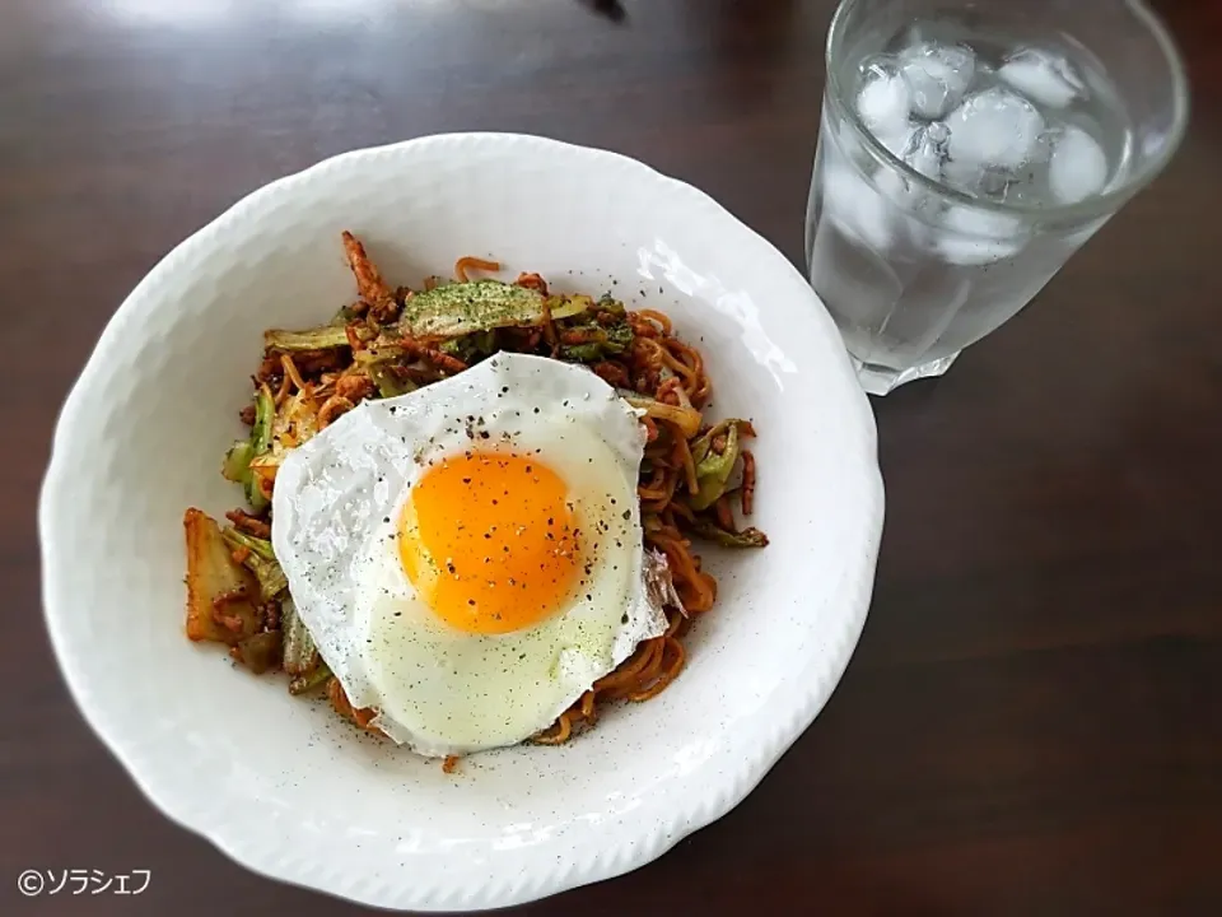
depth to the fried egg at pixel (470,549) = 378 mm
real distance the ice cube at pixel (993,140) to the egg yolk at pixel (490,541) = 175 mm
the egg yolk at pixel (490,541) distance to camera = 378 mm
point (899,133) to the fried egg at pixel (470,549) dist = 163 mm
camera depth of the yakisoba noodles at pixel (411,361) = 408 mm
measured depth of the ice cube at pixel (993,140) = 406 mm
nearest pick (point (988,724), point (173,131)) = point (988,724)
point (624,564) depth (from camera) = 389 mm
